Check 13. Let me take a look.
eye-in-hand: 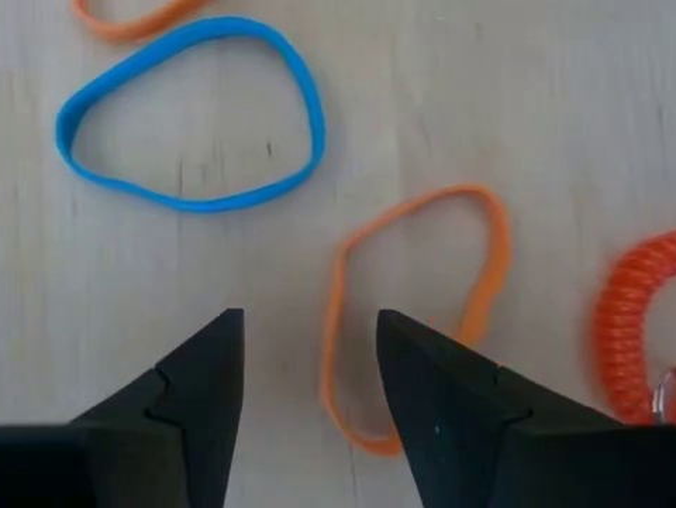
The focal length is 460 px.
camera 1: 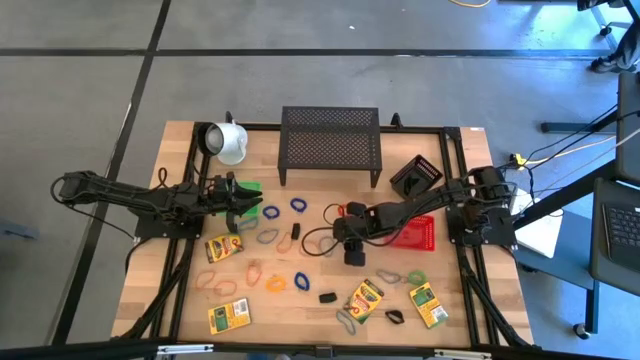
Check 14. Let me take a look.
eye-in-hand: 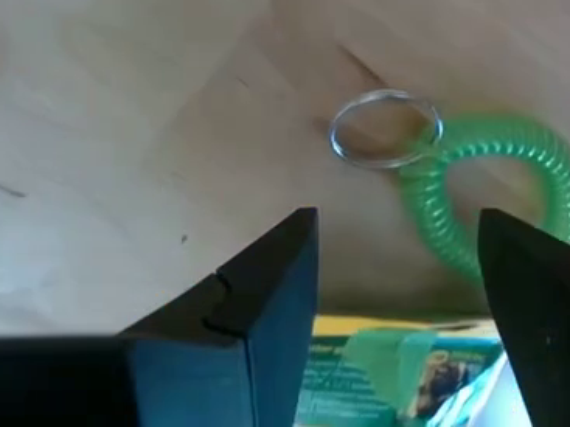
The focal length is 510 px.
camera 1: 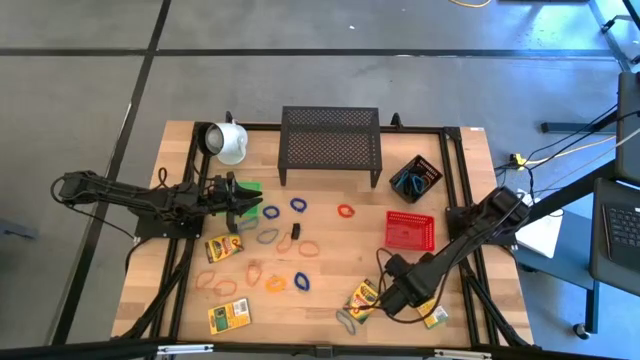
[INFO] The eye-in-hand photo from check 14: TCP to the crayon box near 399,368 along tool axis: 7 mm.
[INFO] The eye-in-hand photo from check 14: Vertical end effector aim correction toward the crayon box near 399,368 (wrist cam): Down.
